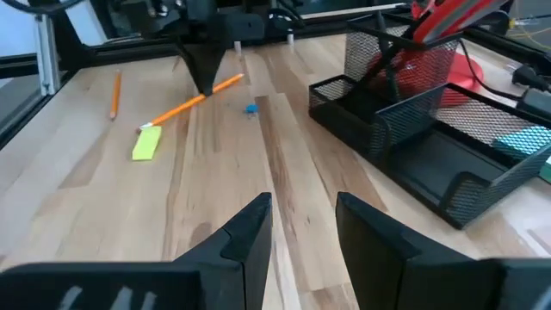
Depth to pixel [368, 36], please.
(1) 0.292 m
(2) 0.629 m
1

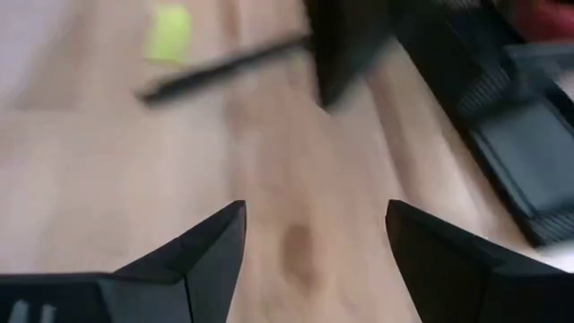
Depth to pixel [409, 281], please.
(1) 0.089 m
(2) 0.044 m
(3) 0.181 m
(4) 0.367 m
1

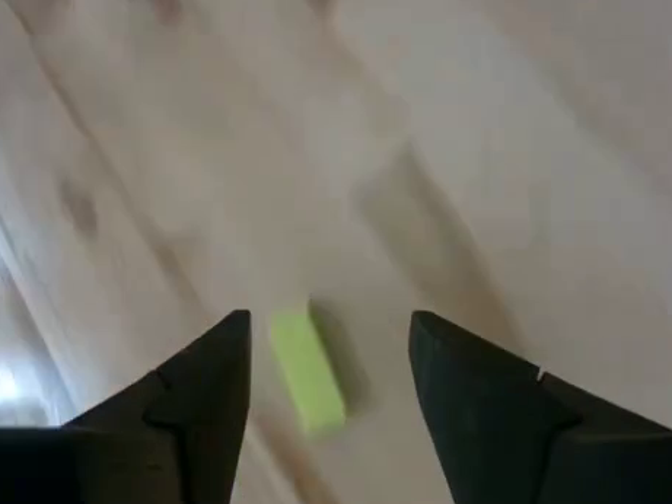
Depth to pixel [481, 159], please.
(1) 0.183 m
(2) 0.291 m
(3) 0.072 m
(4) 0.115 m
1

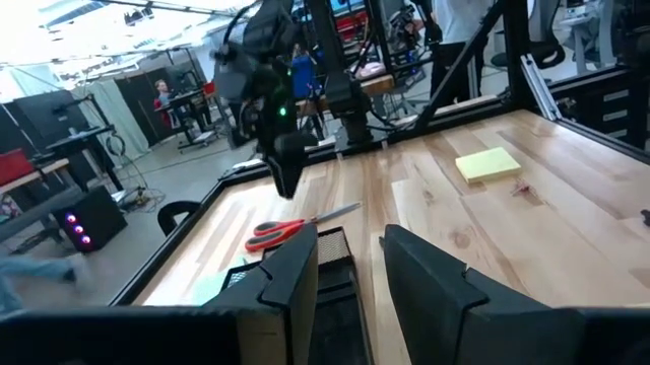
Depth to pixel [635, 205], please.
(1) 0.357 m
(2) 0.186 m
1

